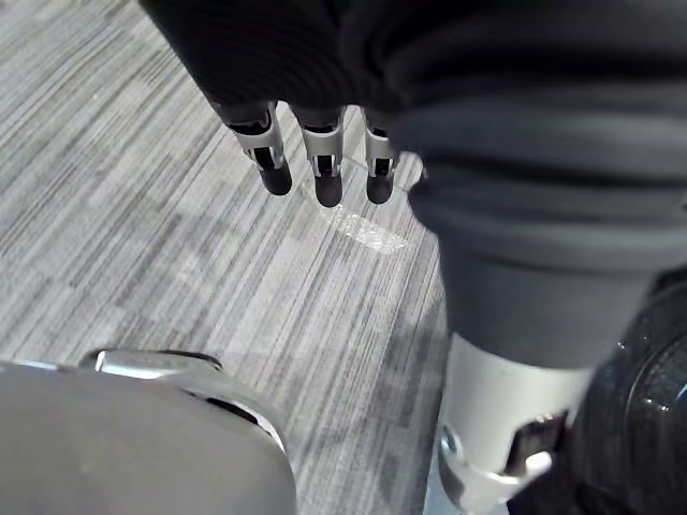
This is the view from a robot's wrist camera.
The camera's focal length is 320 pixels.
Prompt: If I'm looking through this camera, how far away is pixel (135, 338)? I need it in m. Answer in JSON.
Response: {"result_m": 0.499}

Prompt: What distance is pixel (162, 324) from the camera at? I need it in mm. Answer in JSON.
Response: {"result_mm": 517}

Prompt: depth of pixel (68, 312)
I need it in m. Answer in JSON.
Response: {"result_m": 0.480}

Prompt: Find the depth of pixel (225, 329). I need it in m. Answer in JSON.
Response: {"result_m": 0.546}

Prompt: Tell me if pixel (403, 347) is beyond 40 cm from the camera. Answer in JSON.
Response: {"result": true}

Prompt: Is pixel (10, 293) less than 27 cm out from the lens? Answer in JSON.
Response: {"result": false}

